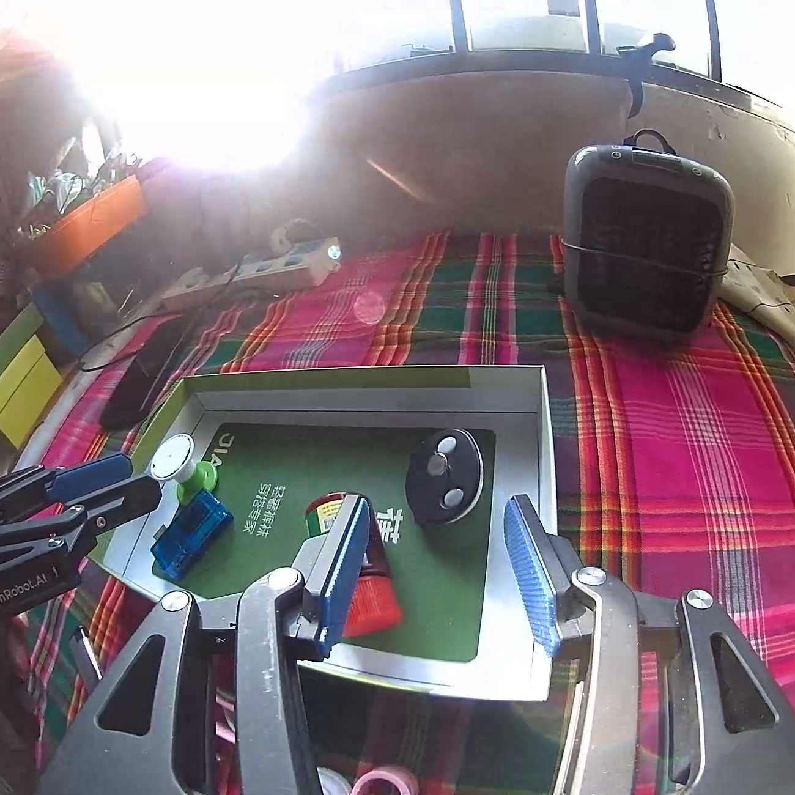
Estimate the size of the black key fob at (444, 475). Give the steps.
True size: about 4.3 cm
Endpoints: (444, 431), (444, 525)
Size in pixels = 525 - 431 = 94 px
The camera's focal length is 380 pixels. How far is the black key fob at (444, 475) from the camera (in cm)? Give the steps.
Distance from the camera = focal length * true size / size in pixels = 380 * 4.3 / 94 = 17.4 cm
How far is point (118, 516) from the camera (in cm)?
12.0
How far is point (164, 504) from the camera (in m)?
0.194
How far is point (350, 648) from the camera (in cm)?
13.4
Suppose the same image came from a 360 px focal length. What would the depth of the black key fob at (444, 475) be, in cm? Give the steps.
Distance from the camera = focal length * true size / size in pixels = 360 * 4.3 / 94 = 16.5 cm
